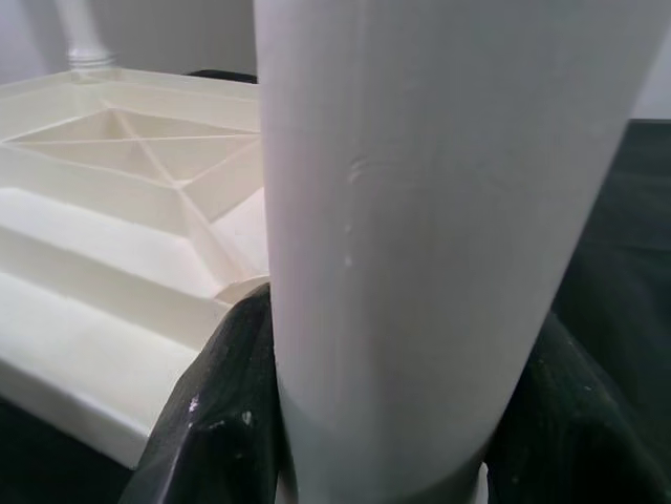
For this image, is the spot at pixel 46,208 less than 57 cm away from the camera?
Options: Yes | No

Yes

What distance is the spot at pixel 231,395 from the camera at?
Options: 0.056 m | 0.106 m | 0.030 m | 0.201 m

0.056 m

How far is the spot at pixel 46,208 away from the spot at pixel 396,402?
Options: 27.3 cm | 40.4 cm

27.3 cm

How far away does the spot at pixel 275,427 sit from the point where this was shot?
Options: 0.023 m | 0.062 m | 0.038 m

0.062 m

